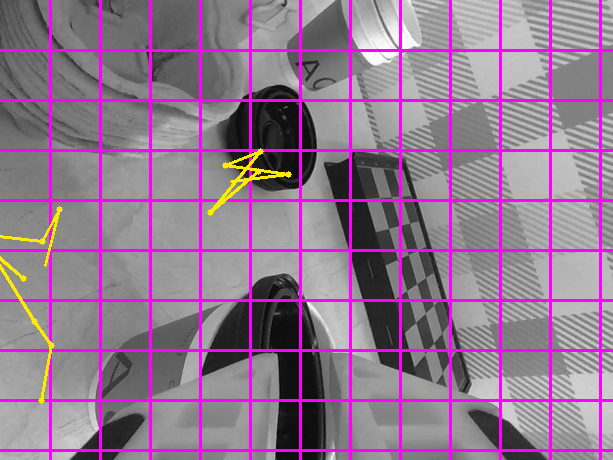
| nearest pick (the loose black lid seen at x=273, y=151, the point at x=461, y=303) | loose black lid seen at x=273, y=151 |
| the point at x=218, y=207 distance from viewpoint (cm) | 30 |
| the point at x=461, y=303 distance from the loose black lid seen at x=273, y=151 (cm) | 46 |
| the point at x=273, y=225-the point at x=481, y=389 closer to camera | point at x=273, y=225 |
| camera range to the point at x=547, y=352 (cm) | 57 |
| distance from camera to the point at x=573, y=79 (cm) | 53 |
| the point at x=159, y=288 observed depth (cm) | 24 |
